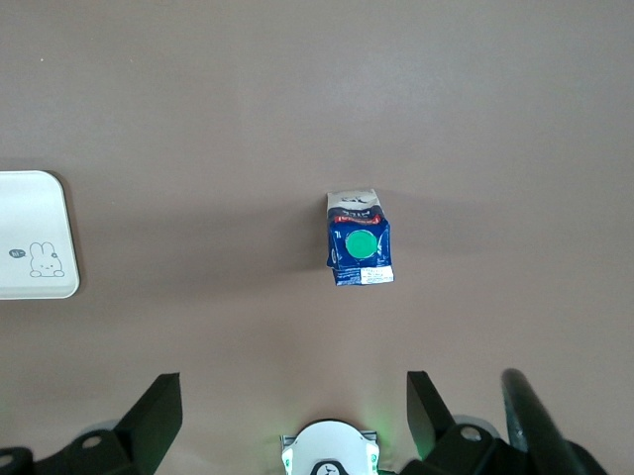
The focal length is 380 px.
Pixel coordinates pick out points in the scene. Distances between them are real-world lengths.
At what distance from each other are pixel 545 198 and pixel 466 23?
0.975 feet

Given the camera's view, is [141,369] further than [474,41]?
Yes

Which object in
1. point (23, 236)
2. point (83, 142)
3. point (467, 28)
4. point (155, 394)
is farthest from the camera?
point (23, 236)

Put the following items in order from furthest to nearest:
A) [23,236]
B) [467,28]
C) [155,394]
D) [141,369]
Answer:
1. [141,369]
2. [23,236]
3. [467,28]
4. [155,394]

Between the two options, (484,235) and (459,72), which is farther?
(484,235)

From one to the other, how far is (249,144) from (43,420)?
2.228ft

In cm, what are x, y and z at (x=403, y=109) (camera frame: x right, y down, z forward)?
(12.9, -19.8, 58.3)

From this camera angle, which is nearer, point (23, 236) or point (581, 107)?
point (581, 107)

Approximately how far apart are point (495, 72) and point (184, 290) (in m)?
0.610

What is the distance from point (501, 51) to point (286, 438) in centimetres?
76.7

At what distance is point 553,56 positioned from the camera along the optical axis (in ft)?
1.834

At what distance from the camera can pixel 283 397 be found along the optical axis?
2.363ft

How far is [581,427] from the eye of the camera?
0.726 metres

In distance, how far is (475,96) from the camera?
57.6 centimetres

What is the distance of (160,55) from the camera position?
0.570 meters

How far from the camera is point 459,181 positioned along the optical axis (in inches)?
23.99

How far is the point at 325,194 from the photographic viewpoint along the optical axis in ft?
2.034

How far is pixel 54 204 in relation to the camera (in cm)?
63.0

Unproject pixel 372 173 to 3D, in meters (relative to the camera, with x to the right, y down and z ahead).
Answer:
(0.085, -0.104, 0.610)

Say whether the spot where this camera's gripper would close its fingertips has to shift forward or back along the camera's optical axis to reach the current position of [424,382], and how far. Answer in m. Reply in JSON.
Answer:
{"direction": "back", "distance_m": 0.030}

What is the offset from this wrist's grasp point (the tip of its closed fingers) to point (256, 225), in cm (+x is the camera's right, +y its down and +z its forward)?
(-9.4, -8.3, 47.1)

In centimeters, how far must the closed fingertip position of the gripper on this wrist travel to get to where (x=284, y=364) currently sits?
56.7

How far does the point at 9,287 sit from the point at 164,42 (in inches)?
19.88

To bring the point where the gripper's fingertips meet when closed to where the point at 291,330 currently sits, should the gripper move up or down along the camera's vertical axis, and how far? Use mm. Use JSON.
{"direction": "down", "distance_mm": 103}

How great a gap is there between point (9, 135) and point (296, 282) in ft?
1.696

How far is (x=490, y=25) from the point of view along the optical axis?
1.803 ft

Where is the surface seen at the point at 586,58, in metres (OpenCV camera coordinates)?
(0.394, -0.266, 0.559)
